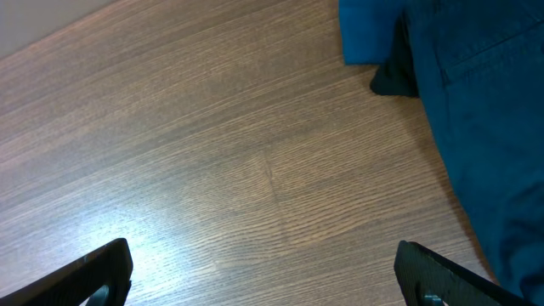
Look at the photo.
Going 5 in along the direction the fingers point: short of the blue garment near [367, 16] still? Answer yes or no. yes
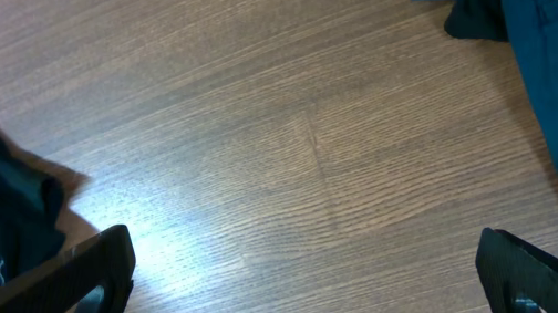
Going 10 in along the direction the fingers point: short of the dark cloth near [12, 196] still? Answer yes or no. no
